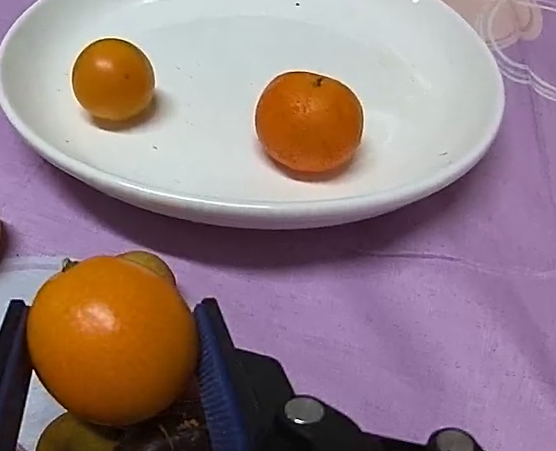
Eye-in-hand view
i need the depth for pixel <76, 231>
0.19 metres

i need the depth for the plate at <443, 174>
0.18 metres

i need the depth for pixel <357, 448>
0.08 metres

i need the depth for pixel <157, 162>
0.21 metres

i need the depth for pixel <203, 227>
0.20 metres

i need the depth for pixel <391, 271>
0.19 metres

